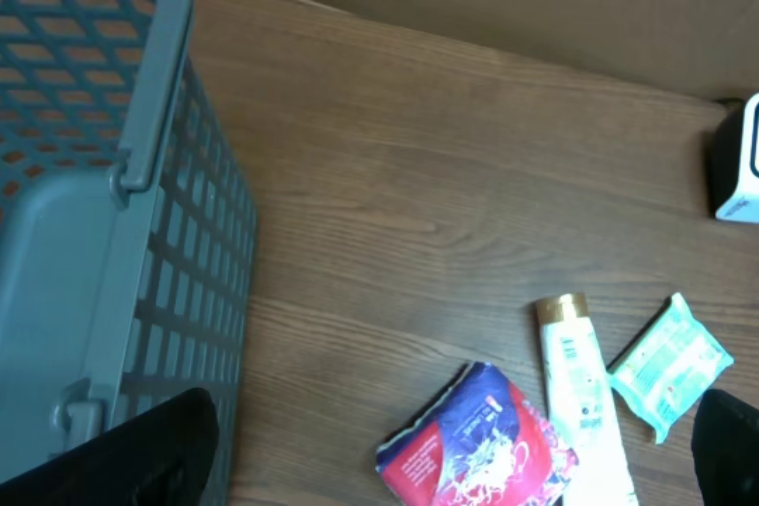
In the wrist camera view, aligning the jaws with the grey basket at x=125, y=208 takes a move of 14.2 centimeters left and 0.2 centimeters up.
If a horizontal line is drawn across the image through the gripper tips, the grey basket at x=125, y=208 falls above it.
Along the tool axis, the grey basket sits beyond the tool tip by 11.8 centimeters.
